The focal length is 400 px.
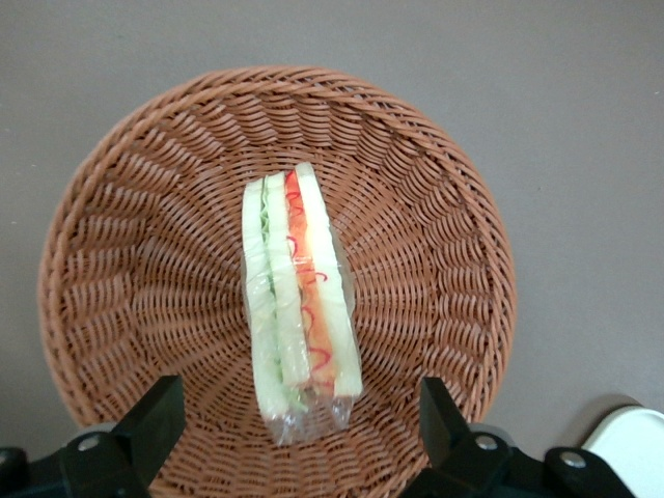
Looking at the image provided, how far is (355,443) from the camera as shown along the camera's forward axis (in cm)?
29.0

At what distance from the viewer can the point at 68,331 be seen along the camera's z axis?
9.88 inches

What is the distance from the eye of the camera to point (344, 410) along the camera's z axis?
7.26 inches

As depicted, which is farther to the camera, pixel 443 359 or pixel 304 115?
pixel 443 359

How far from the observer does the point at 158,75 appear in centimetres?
28.4

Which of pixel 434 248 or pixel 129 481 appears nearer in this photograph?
pixel 129 481

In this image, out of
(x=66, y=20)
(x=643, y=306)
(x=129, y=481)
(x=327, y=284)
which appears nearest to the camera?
(x=129, y=481)

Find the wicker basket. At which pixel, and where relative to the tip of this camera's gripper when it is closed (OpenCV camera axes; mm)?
(113, 260), offset (-138, -48, 108)

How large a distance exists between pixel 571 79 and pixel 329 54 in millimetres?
180

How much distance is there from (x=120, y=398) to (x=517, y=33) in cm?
37.9

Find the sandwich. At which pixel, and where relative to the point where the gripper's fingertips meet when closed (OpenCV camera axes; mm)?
[297, 296], offset (-7, -32, 38)

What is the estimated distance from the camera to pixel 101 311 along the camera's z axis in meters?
0.27

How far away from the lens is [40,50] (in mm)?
279

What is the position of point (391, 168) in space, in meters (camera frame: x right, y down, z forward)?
(0.039, -0.058, 0.273)

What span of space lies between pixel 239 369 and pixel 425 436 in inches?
7.43

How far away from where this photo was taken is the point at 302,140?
277 mm

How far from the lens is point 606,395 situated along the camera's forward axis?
321 mm

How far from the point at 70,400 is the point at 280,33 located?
0.923 feet

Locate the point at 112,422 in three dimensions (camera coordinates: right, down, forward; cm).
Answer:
(-14.3, 10.9, 25.8)
